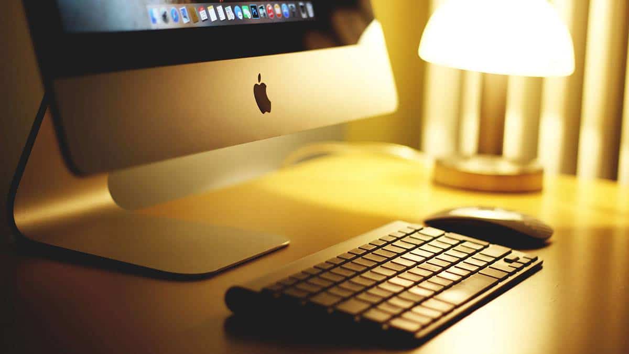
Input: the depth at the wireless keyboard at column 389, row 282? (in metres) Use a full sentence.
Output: Relative to the camera, the wireless keyboard at column 389, row 282 sits at a depth of 0.677 metres.
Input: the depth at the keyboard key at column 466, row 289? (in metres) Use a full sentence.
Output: Relative to the camera, the keyboard key at column 466, row 289 sits at a depth of 0.685 metres.
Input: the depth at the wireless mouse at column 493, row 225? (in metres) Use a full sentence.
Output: Relative to the camera, the wireless mouse at column 493, row 225 sits at a depth of 0.832 metres.
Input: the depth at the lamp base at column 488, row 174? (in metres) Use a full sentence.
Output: Relative to the camera, the lamp base at column 488, row 174 sits at a depth of 1.025 metres.
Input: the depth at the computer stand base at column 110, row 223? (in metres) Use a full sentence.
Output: Relative to the camera, the computer stand base at column 110, row 223 sits at a depth of 0.828 metres.
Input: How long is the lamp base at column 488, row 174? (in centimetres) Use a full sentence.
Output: Lengthwise, the lamp base at column 488, row 174 comes in at around 11.2 centimetres.
